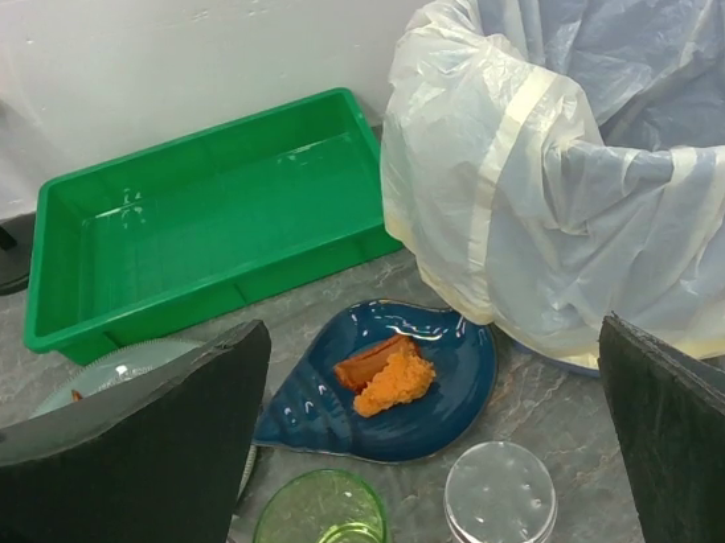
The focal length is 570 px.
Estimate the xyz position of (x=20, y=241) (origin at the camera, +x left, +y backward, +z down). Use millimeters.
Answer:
(390, -711, -35)

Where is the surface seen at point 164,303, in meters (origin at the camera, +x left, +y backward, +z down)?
(0.177, -0.546, 0.029)

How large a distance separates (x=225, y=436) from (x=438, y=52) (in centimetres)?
25.7

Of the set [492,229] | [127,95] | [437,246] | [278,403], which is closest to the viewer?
[492,229]

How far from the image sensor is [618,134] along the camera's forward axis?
45.0cm

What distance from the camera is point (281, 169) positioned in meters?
0.73

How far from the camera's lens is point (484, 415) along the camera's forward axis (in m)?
0.47

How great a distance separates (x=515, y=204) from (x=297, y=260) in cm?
31.1

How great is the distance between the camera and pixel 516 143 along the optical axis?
10.33 inches

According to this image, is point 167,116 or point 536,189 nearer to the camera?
point 536,189

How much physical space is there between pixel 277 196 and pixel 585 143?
49.0 cm

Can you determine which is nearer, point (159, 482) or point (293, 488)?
point (159, 482)

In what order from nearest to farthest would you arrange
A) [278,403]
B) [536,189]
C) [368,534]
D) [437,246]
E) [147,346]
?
[536,189] < [437,246] < [368,534] < [278,403] < [147,346]

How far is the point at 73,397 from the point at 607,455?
1.532 feet

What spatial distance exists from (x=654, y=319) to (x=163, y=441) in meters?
0.31

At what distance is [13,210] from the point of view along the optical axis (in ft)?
2.55

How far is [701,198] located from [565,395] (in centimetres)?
26.0

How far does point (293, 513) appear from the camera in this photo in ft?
1.28

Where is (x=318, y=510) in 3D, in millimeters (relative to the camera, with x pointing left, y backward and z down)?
(29, -407, 167)

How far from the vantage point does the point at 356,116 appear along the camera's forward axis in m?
0.67

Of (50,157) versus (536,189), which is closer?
(536,189)

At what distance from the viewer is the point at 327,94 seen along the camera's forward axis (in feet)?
2.31

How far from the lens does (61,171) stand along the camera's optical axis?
2.452 feet
